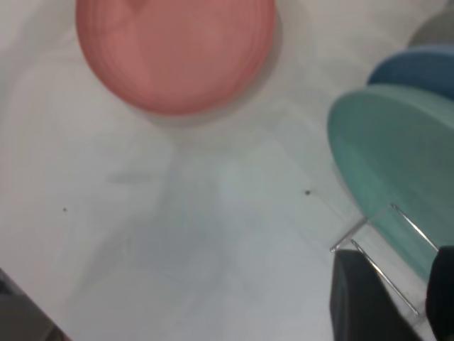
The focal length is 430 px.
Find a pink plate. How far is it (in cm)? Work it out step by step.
Pixel: (174, 57)
Endpoints: (85, 57), (265, 57)
Size in the image = 265 − 85 = 180 px
Physical size ≈ 20.1 cm
Depth = focal length × physical size ÷ size in the image = 430 × 20.1 ÷ 180 = 48.0 cm
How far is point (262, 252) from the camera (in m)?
0.399
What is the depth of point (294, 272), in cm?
38.6
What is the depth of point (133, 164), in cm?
46.1
